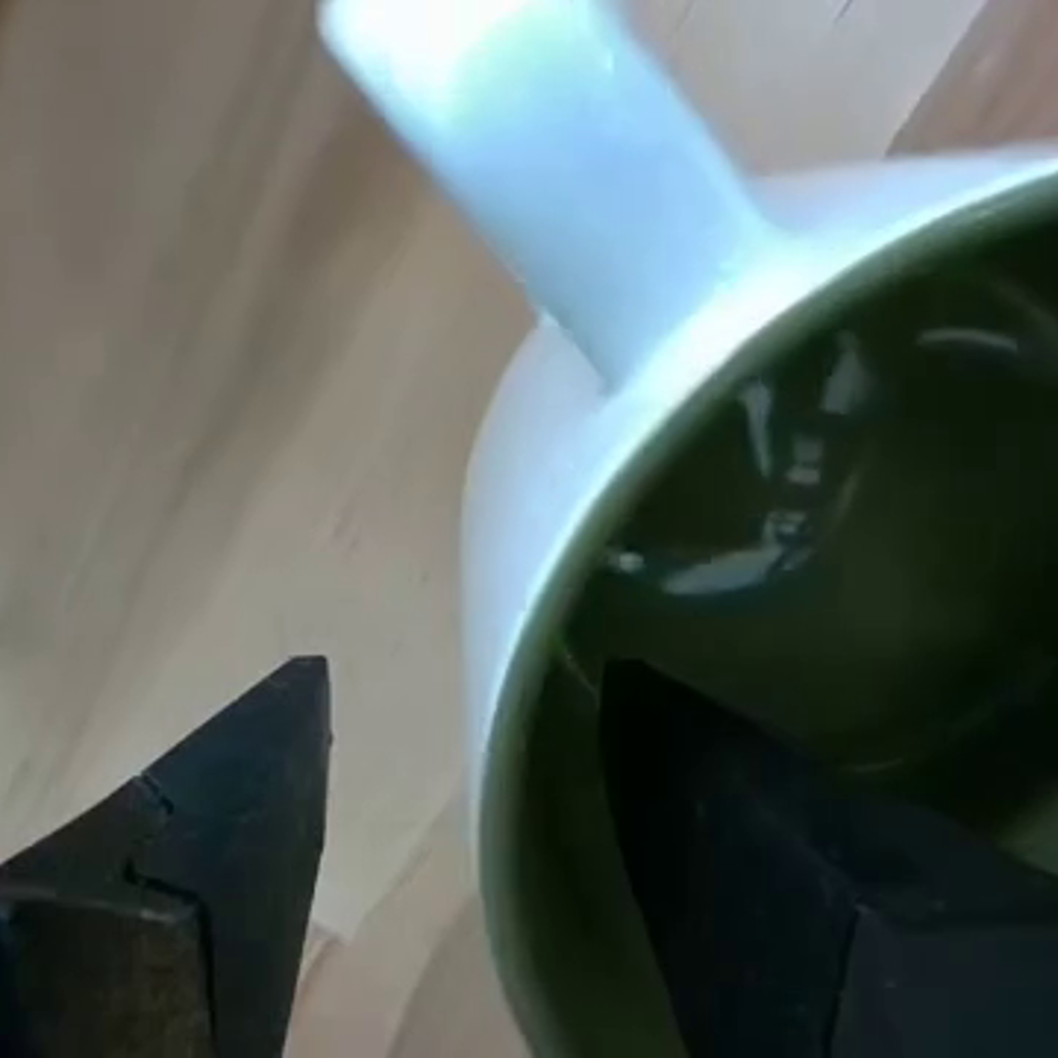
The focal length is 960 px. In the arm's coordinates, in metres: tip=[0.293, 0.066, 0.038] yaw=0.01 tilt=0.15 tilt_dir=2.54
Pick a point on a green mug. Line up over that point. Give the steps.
Green mug: pixel (891, 465)
Spot straight below the gripper: (490, 579)
Gap right in the image: about 0.058 m
Gap up in the image: about 0.021 m
Image right, in the arm's axes = (cos(yaw), sin(yaw)) = (cos(0.01), sin(0.01)) = (1.000, 0.010)
Image up, in the arm's axes = (-sin(yaw), cos(yaw)) = (-0.010, 1.000)
Move = gap right * image right + gap up * image up = 0.058 * (1.000, 0.010) + 0.021 * (-0.010, 1.000) = (0.058, 0.022) m
Target = tip + move = (0.293, 0.066) + (0.058, 0.022) = (0.351, 0.088) m
Distance to move = sqrt(0.058^2 + 0.022^2) = 0.062 m
Lined up already (within 0.02 m)? 0.062 >= 0.02, so no
